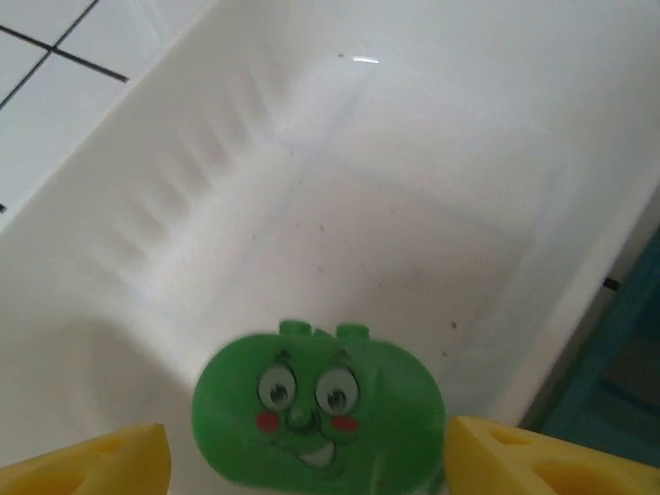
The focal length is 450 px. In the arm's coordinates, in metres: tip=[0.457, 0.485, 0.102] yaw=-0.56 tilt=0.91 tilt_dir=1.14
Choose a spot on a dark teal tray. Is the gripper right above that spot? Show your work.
Dark teal tray: pixel (614, 378)
Spot straight below the gripper: (315, 451)
Offset right in the image ≈ 0.098 m
Offset up in the image ≈ 0.026 m
Image right, in the arm's axes = (cos(yaw), sin(yaw)) = (cos(-0.56), sin(-0.56)) = (0.847, -0.531)
Image up, in the arm's axes = (-sin(yaw), cos(yaw)) = (0.531, 0.847)
Move = offset right × image right + offset up × image up = 0.098 × (0.847, -0.531) + 0.026 × (0.531, 0.847) = (0.097, -0.030) m
Goal = tip + move = (0.457, 0.485) + (0.097, -0.030) = (0.554, 0.455) m
Length of the move = √(0.097² + (-0.030)²) = 0.102 m
Lined up (within 0.02 m)? 0.102 ≥ 0.02, so no
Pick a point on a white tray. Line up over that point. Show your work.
White tray: pixel (409, 172)
Spot straight below the gripper: (315, 451)
Offset right in the image ≈ 0.039 m
Offset up in the image ≈ 0.121 m
Image right, in the arm's axes = (cos(yaw), sin(yaw)) = (cos(-0.56), sin(-0.56)) = (0.847, -0.531)
Image up, in the arm's axes = (-sin(yaw), cos(yaw)) = (0.531, 0.847)
Move = offset right × image right + offset up × image up = 0.039 × (0.847, -0.531) + 0.121 × (0.531, 0.847) = (0.097, 0.082) m
Goal = tip + move = (0.457, 0.485) + (0.097, 0.082) = (0.554, 0.567) m
Length of the move = √(0.097² + 0.082²) = 0.127 m
Lined up already (within 0.02 m)? 0.127 ≥ 0.02, so no
